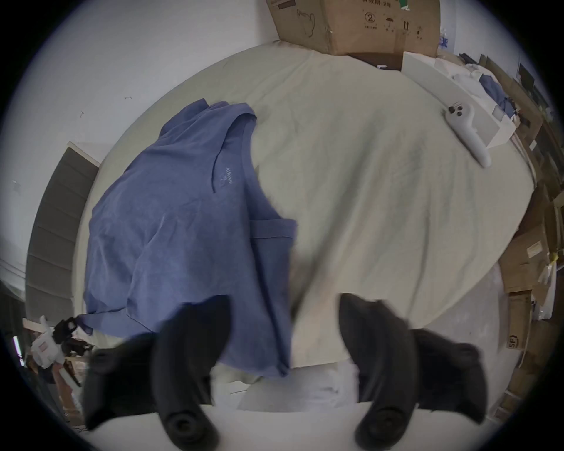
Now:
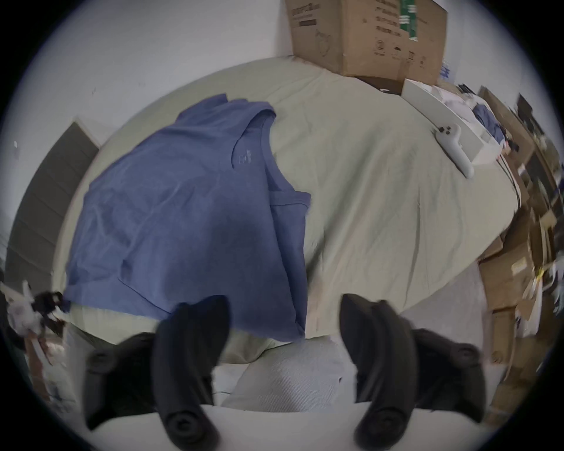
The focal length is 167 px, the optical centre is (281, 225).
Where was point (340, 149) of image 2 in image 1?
[332, 151]
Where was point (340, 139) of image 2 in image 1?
[331, 137]
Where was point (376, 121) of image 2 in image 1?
[375, 108]
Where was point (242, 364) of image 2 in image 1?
[242, 383]
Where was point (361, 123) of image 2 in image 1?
[357, 112]
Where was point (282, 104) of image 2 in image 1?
[266, 100]
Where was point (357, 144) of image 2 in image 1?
[352, 142]
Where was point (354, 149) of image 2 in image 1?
[350, 150]
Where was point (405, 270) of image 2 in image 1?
[406, 300]
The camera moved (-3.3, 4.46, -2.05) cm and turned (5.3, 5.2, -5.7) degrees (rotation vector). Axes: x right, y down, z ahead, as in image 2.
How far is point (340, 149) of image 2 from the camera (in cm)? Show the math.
In image 1: (332, 151)
Lens distortion: too large to triangulate
Depth by eye ≈ 21.4 cm
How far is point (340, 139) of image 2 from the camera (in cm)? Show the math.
In image 1: (331, 137)
Lens distortion: too large to triangulate
Depth by eye ≈ 22.4 cm
